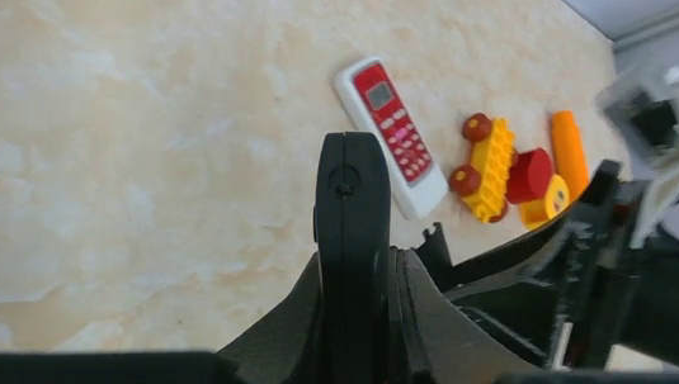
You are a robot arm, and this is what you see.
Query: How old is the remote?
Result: I can't tell its age from the photo.
Query: Give the depth of the spot at (277, 186) relative to the camera. Tell me briefly.
Result: 371 millimeters from the camera.
Query: Tell me how much more distant the spot at (326, 105) is than the spot at (623, 204). Tell me briefly.
Result: 177 millimeters.
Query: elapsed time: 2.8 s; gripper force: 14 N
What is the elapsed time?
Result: The elapsed time is 2.8 s.
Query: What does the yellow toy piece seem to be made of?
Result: It seems to be made of plastic.
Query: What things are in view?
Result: A red and white remote control, a yellow toy piece with round knobs, red, yellow and orange pieces, and a black gripper on a beige surface.
Query: Tell me the distance between the camera and the remote control at pixel (352, 217). Tell me briefly.
Result: Maybe 103 millimeters.
